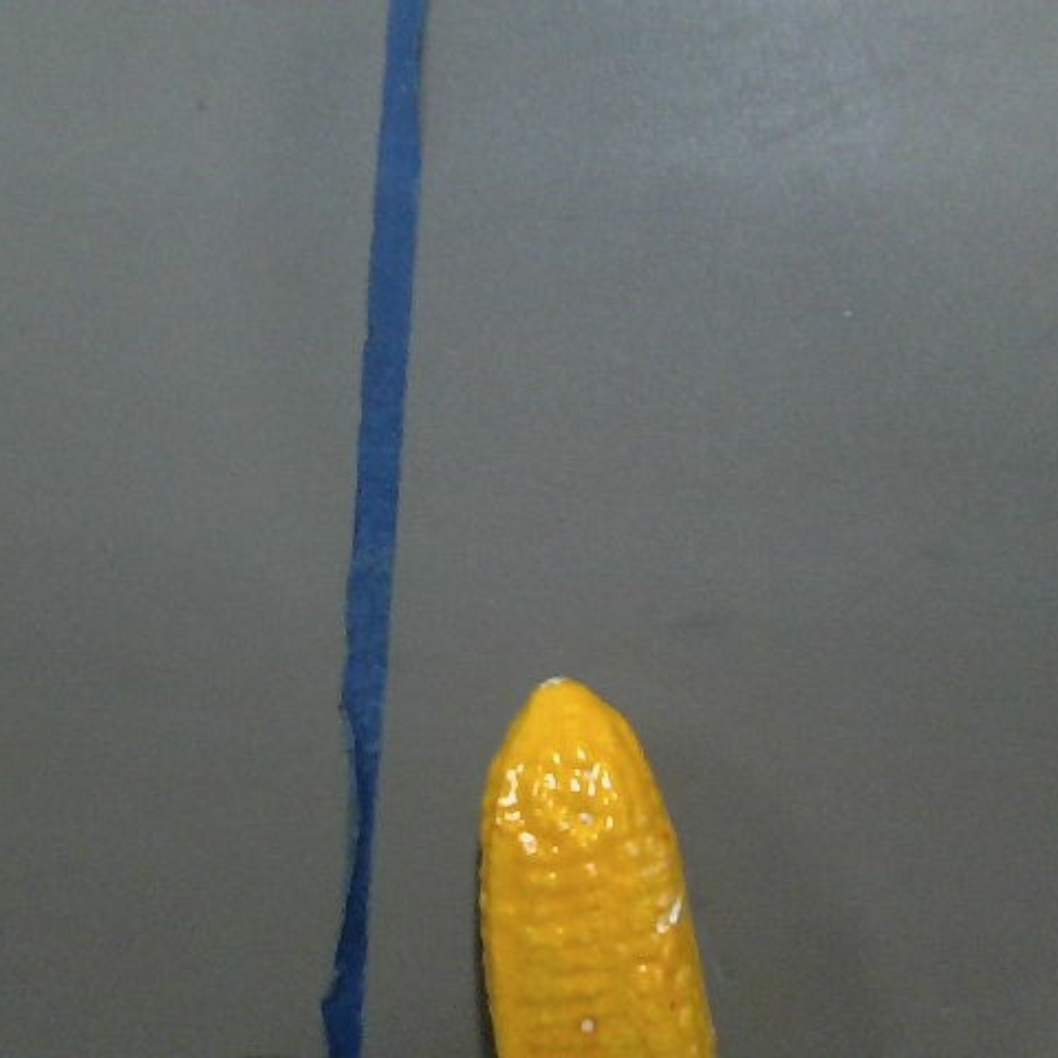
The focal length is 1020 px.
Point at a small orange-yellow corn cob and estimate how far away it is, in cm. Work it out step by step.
Position in the image: (585, 915)
Opposite edges: (482, 893), (679, 860)
Size in the image = √((679 − 482)² + (893 − 860)²) = 200 px
Physical size ≈ 3.6 cm
Distance = focal length × physical size ÷ size in the image = 1020 × 3.6 ÷ 200 = 18.4 cm
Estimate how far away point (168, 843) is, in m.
0.222
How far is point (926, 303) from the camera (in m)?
0.204
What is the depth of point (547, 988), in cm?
17.4
